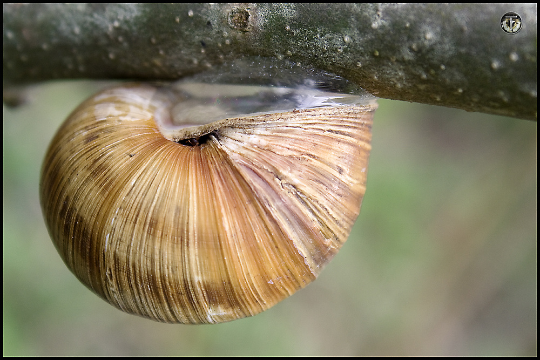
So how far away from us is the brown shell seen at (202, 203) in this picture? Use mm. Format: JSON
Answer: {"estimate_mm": 58}
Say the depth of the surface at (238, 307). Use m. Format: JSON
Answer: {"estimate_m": 0.061}
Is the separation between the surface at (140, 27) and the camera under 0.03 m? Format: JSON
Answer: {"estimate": false}
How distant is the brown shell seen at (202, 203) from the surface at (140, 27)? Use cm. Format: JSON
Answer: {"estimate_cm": 2.6}
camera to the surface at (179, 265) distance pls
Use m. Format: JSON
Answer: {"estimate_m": 0.058}
